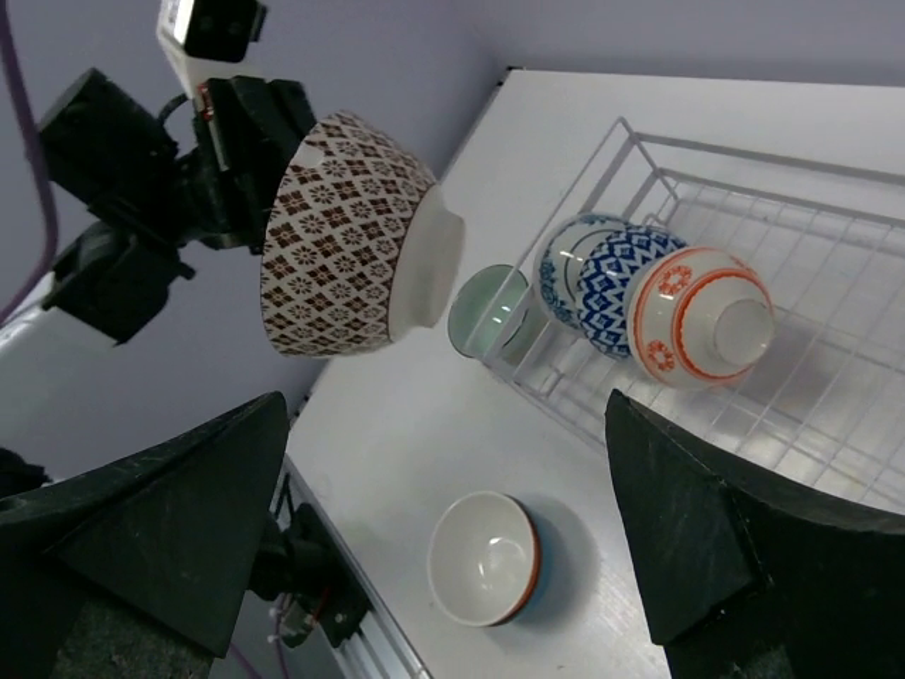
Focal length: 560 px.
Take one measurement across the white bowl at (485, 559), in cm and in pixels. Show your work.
Actual size: about 11.7 cm
Edge pixels: (484, 491), (484, 625)
Size in pixels = 625 - 491 = 134 px
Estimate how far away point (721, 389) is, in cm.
48.3
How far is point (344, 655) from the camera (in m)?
0.64
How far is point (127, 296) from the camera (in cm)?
37.9
